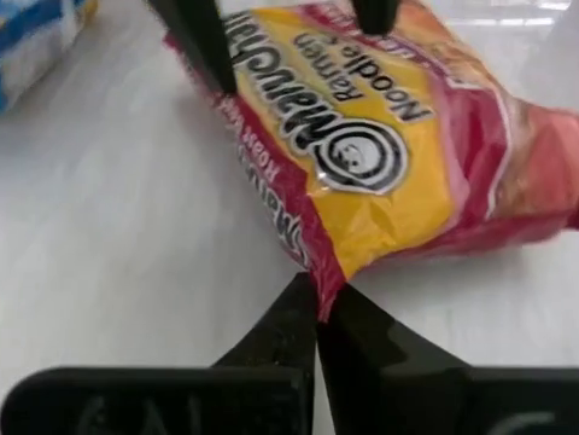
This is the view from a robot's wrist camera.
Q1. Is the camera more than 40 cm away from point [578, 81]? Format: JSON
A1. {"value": false}

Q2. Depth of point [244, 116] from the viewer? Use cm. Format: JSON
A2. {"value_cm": 11.0}

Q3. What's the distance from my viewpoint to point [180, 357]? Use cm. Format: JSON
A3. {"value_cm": 10.6}

